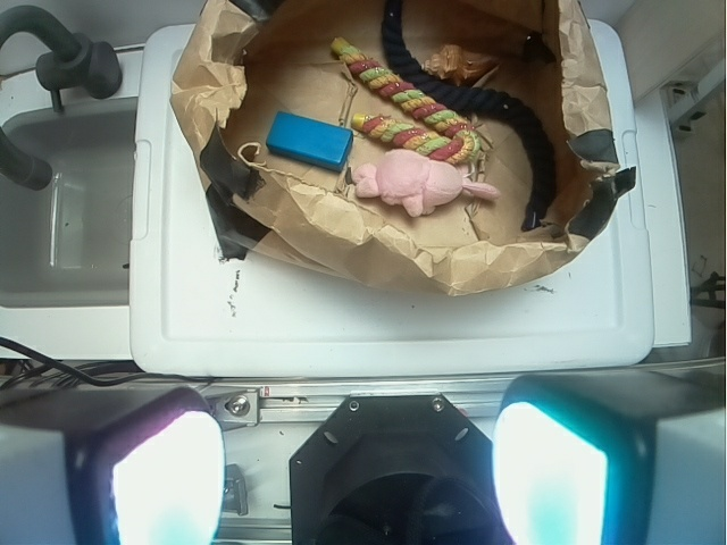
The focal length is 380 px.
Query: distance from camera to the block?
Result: About 299mm.
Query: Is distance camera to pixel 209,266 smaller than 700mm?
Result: Yes.
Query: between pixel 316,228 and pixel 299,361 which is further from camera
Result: Pixel 299,361.
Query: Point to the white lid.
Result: 385,318
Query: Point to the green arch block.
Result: Not in the image.
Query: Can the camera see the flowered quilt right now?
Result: No.
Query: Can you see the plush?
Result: Yes.
